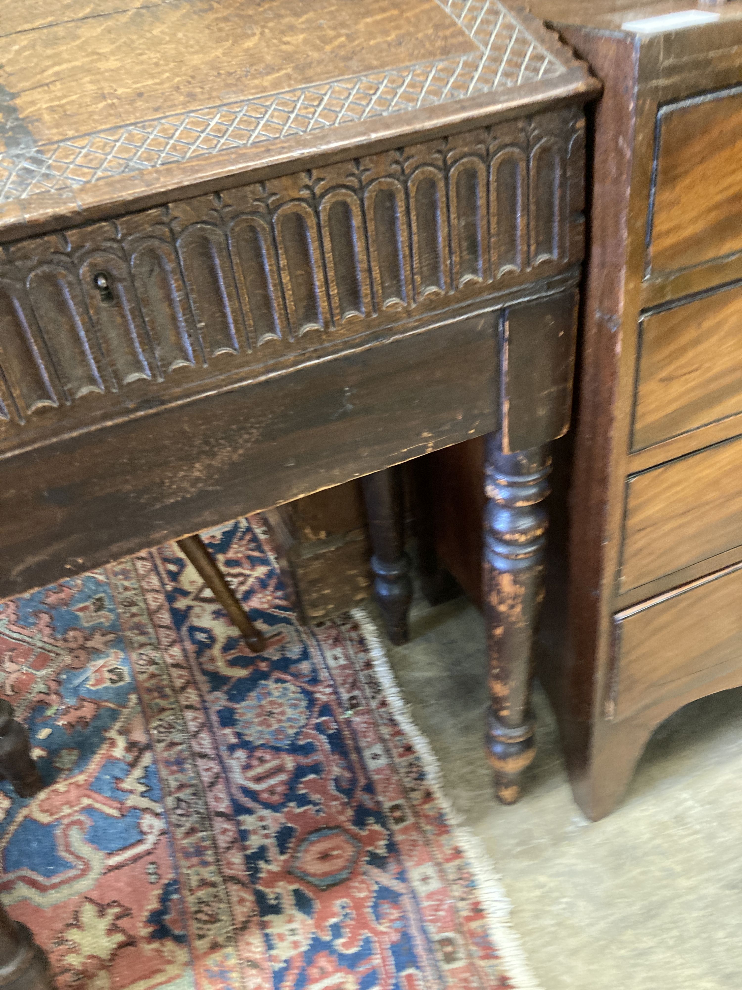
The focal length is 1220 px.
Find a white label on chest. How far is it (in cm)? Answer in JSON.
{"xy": [670, 22], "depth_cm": 106.5}
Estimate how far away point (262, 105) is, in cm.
103.1
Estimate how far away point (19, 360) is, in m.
1.01
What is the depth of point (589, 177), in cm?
114.5
